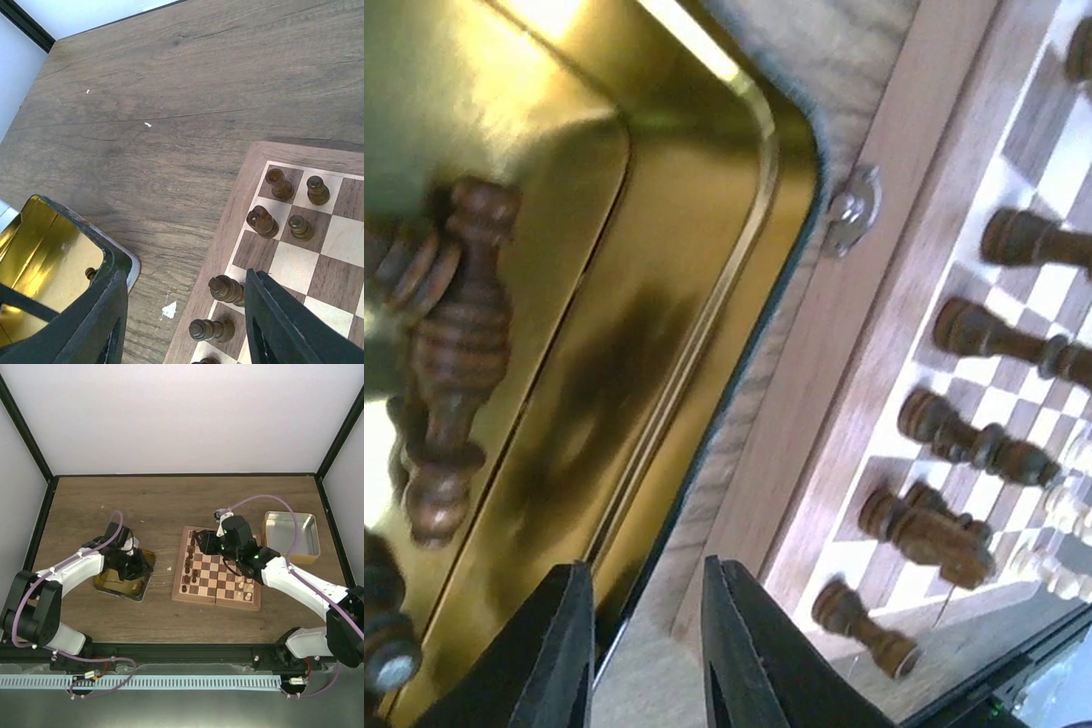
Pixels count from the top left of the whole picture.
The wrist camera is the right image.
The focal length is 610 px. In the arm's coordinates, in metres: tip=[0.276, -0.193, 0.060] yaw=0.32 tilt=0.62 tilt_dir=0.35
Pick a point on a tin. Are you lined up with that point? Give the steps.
Tin: pixel (669, 234)
Spot straight below the gripper: (572, 518)
Offset right in the image ≈ 0.028 m
Offset up in the image ≈ 0.049 m
Image right, in the arm's axes = (cos(yaw), sin(yaw)) = (cos(0.32), sin(0.32)) = (0.949, 0.315)
Image up, in the arm's axes = (-sin(yaw), cos(yaw)) = (-0.315, 0.949)
Move = offset right × image right + offset up × image up = 0.028 × (0.949, 0.315) + 0.049 × (-0.315, 0.949) = (0.011, 0.055) m
Target = tip + move = (0.276, -0.193) + (0.011, 0.055) = (0.287, -0.138) m
Distance to move = √(0.011² + 0.055²) = 0.056 m
Lined up (within 0.02 m)? 0.056 ≥ 0.02, so no
